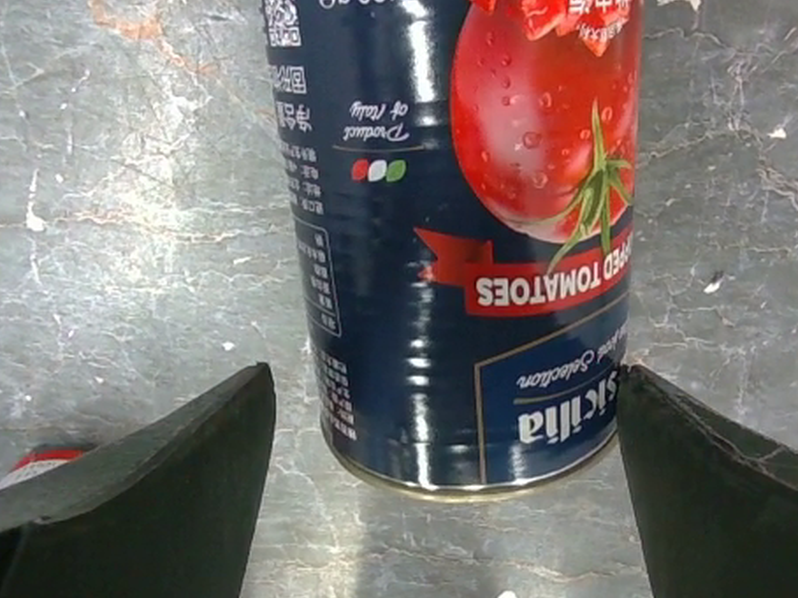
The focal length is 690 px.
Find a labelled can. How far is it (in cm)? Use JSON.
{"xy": [454, 37], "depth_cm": 10.1}
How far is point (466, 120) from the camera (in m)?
0.105
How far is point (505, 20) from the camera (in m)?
0.101
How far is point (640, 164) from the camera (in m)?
0.186
